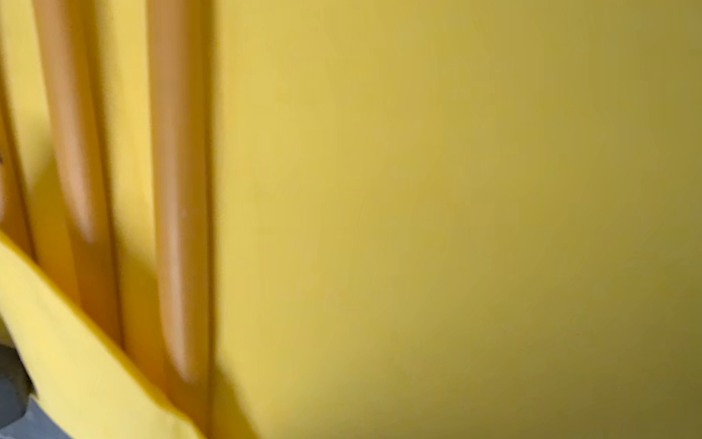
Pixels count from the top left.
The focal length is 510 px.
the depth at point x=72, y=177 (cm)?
7.9 cm.
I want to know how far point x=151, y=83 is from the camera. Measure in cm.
6.5 cm.
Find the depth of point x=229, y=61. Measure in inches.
2.5 in.
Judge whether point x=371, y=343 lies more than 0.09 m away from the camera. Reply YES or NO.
NO.
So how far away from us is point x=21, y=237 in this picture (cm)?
9.4 cm.
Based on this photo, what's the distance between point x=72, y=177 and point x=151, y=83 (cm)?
2.6 cm.
